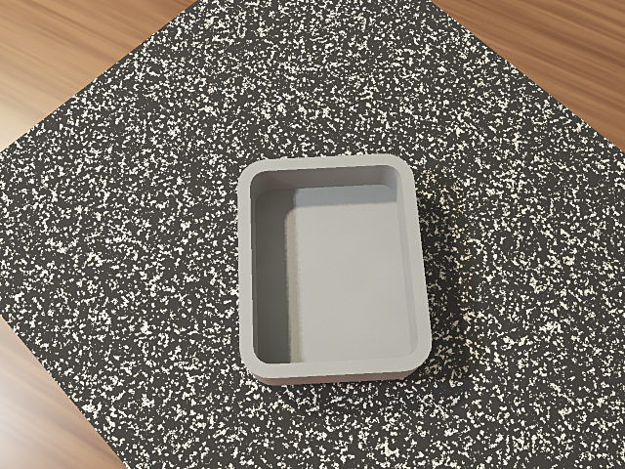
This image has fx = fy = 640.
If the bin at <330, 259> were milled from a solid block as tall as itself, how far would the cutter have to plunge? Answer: 21 mm
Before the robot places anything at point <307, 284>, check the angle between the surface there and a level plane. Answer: 0 degrees
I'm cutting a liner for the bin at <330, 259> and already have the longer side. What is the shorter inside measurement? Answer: 63 mm
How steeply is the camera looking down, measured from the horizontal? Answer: 71 degrees
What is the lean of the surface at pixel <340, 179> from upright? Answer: 0 degrees
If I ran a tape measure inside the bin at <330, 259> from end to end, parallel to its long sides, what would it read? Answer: 80 mm
